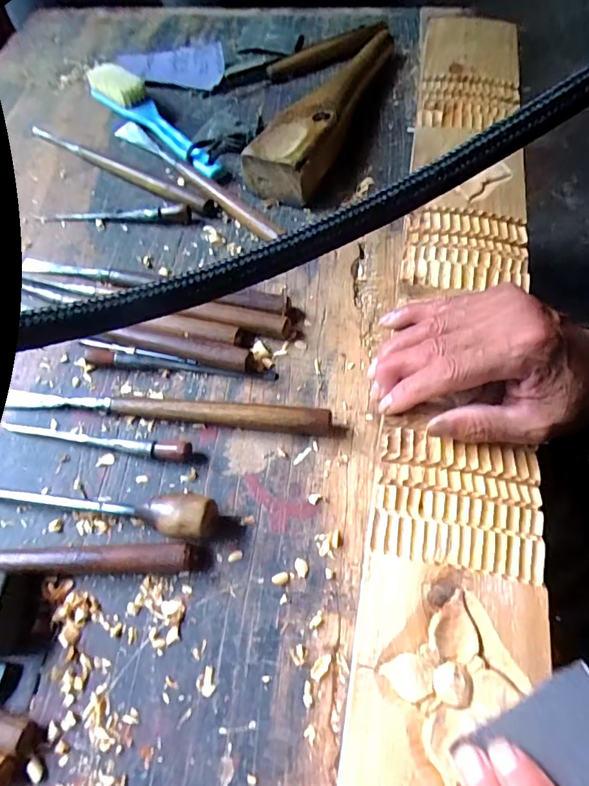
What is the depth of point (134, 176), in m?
0.462
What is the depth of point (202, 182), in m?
0.449
